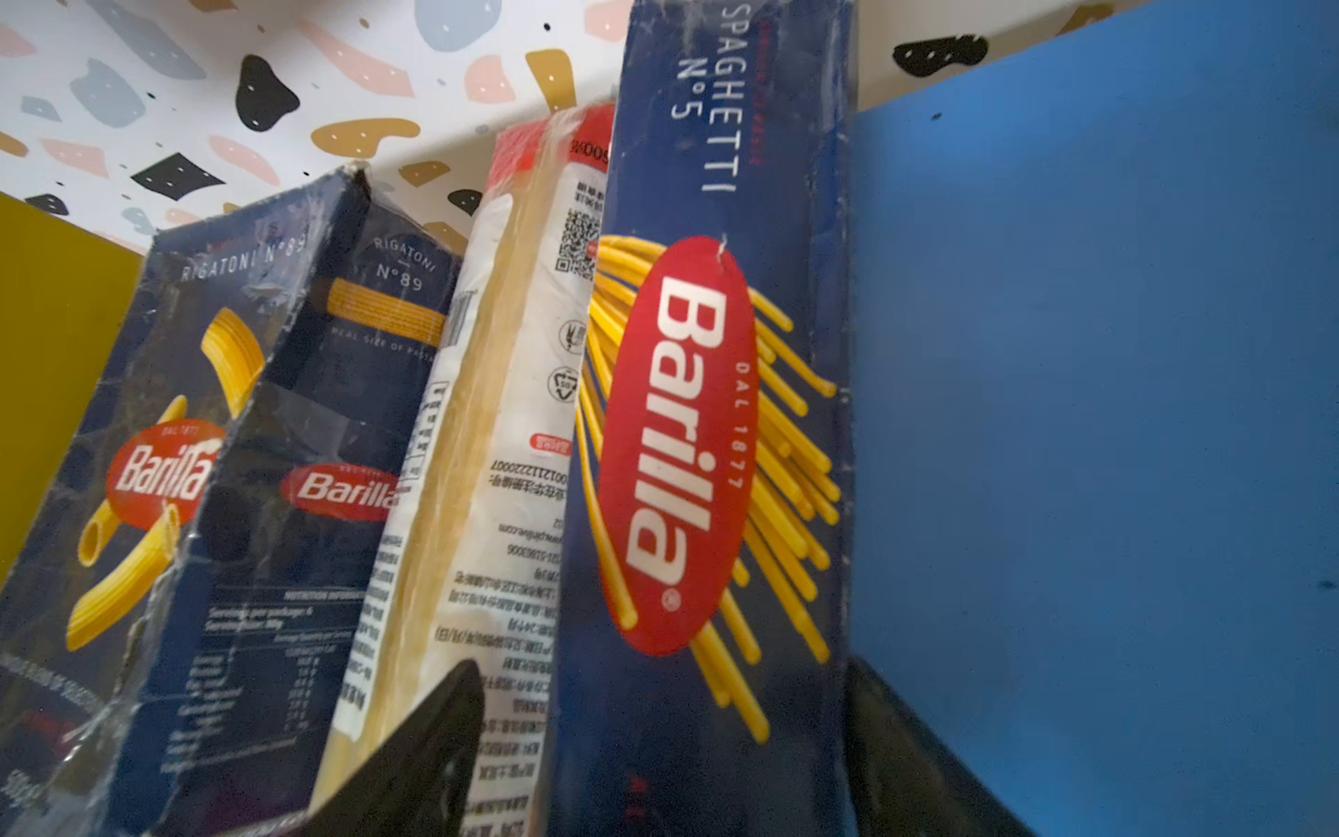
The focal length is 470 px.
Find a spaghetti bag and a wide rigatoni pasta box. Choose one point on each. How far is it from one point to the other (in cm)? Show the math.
Spaghetti bag: at (694, 722), depth ~ 8.5 cm
Wide rigatoni pasta box: at (183, 602), depth ~ 11.6 cm
Difference across the image ~ 12.4 cm
Depth difference = 11.6 - 8.5 = 3.1 cm
Distance = sqrt(difference across the image**2 + depth difference**2) = sqrt(12.4**2 + 3.1**2) = 12.8 cm
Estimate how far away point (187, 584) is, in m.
0.117
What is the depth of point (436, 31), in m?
0.223
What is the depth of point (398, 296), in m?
0.169
